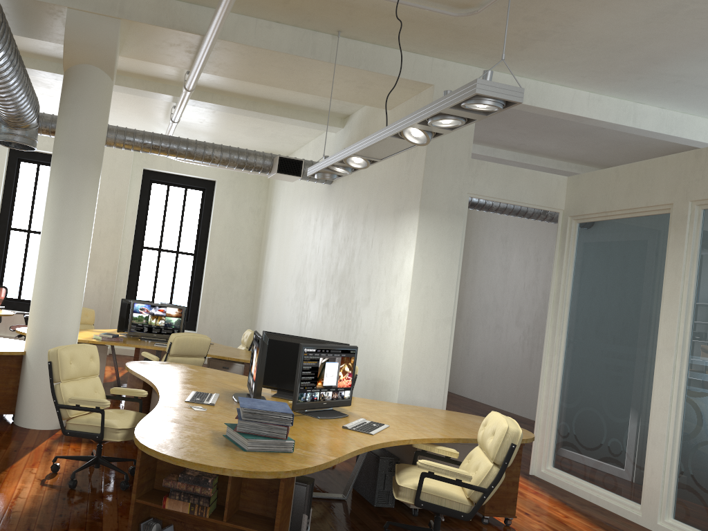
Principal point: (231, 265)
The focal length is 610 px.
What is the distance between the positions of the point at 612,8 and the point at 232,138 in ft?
22.9

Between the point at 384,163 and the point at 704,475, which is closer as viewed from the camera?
the point at 704,475

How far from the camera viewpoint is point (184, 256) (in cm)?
2122

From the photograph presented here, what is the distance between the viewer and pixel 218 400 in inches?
191

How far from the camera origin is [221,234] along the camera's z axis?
13.3 m

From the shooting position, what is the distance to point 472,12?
18.2 feet

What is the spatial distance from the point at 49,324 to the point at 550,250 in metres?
9.32

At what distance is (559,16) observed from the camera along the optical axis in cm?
551

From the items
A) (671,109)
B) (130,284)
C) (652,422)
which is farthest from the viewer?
(130,284)

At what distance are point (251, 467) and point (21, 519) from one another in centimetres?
174

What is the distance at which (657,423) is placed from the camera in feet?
18.1

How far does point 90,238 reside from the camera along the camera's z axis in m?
6.42

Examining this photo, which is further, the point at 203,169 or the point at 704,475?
the point at 203,169

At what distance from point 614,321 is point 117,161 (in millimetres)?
9312

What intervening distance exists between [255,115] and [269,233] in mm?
4001

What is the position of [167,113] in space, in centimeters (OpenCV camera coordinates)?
(-107, -256, 1029)

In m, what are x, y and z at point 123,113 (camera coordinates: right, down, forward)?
(-1.88, -2.65, 10.66)

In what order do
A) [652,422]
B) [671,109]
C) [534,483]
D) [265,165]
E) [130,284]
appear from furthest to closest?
[130,284] > [265,165] > [671,109] > [534,483] > [652,422]

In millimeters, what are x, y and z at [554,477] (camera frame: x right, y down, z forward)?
(3479, 2285, 6611)

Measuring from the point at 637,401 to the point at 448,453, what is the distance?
264 cm

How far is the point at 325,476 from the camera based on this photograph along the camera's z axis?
5788 mm

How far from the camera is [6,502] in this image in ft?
13.6
